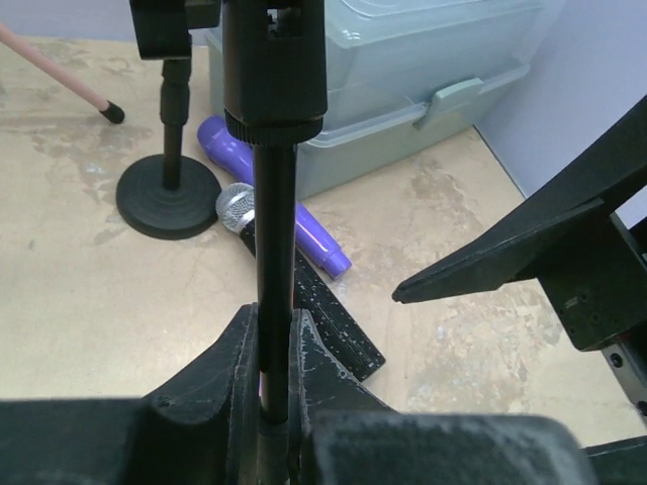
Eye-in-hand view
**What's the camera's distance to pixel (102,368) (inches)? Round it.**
About 14 in from the camera.

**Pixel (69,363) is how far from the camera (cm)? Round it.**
That's 34 cm.

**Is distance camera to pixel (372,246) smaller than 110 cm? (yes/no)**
Yes

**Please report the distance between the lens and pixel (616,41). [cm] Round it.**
57 cm from the camera.

